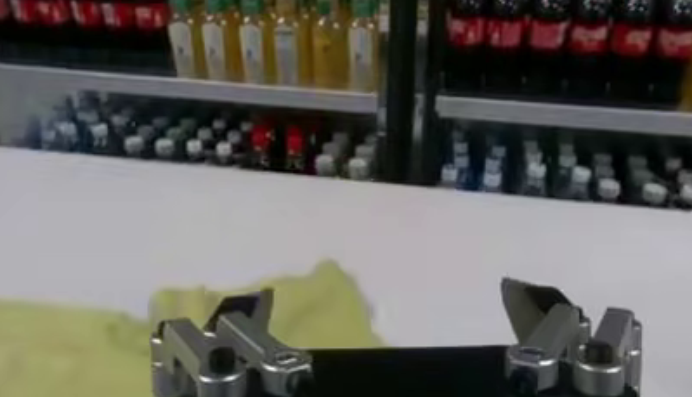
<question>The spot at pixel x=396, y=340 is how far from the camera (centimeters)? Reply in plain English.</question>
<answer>Somewhere near 39.8 cm.</answer>
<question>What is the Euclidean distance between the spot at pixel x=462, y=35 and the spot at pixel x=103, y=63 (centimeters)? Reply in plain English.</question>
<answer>approx 74.5 cm</answer>
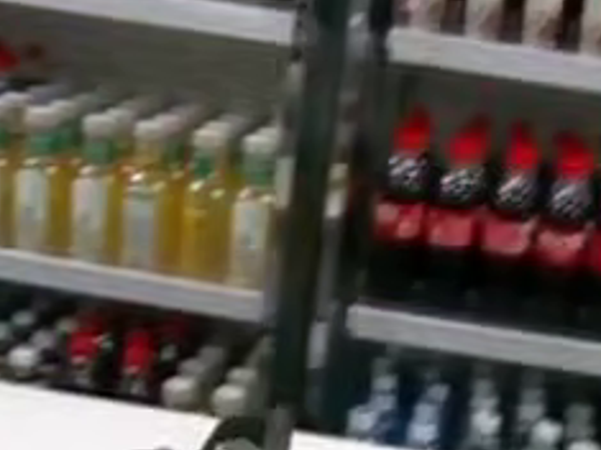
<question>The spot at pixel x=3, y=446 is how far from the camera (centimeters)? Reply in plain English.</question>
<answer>Somewhere near 56.6 cm.</answer>
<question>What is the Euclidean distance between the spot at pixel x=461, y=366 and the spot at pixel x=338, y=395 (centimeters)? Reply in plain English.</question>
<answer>approx 26.6 cm</answer>
